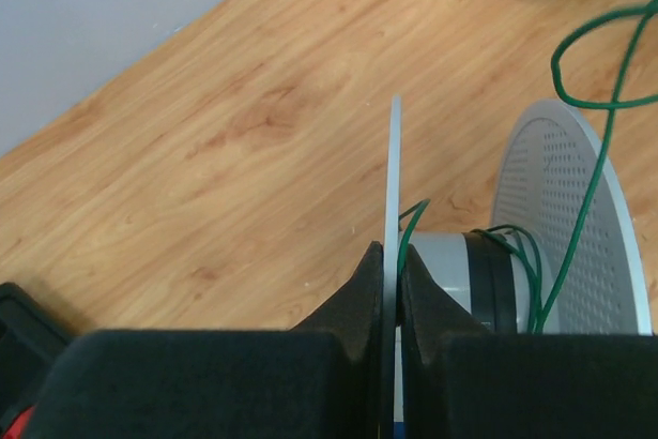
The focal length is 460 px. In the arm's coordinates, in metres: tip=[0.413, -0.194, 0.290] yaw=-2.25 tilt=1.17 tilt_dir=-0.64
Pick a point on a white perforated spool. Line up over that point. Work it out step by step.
White perforated spool: at (553, 141)
Where the gripper would land: (429, 298)
Gap right in the picture: about 0.060 m
Gap up in the picture: about 0.046 m
Picture right, in the arm's axes = (cos(yaw), sin(yaw)) = (cos(-2.25), sin(-2.25)) = (-0.628, -0.778)
Picture up, in the arm's axes = (-sin(yaw), cos(yaw)) = (0.778, -0.628)
Move = gap right * picture right + gap up * picture up = 0.060 * (-0.628, -0.778) + 0.046 * (0.778, -0.628) = (-0.002, -0.076) m
New position = tip + move = (0.413, -0.194) + (-0.002, -0.076) = (0.411, -0.270) m
Distance to move = sqrt((-0.002)^2 + (-0.076)^2) = 0.076 m
Lined up before moving (within 0.02 m)? 0.076 >= 0.02, so no
